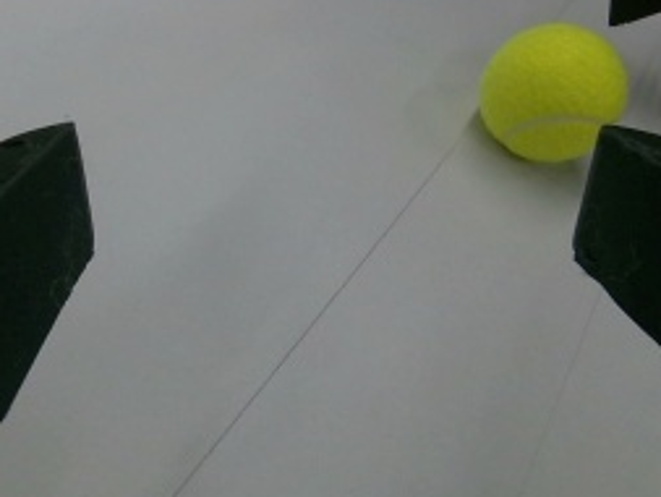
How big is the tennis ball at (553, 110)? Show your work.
Actual size ~ 6.3 cm
Endpoints: (553, 24), (553, 160)
Size in the image = 160 - 24 = 136 px
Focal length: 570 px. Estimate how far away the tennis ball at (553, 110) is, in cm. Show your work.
Depth = focal length * actual size / size in the image = 570 * 6.3 / 136 = 26.4 cm
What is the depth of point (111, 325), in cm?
19.9
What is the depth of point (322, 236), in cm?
24.2
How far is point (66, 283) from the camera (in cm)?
8.8
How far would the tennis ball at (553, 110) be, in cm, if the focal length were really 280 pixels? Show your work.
Depth = focal length * actual size / size in the image = 280 * 6.3 / 136 = 13.0 cm
